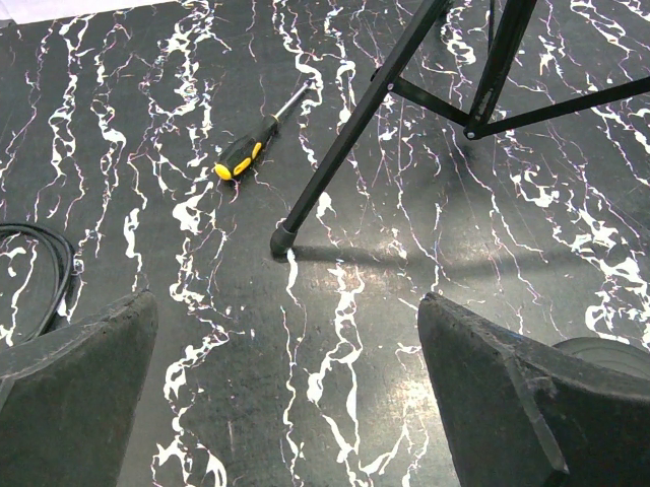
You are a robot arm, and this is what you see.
The yellow-handled screwdriver at (252,152): more than 23 inches from the lens or not?
No
What distance separates the surface at (347,289) from the camera?
14.1 inches
The surface at (43,450) is how far from the camera?
3.1 inches
How far does the surface at (471,156) lie from the point of view of this shot?
16.6 inches
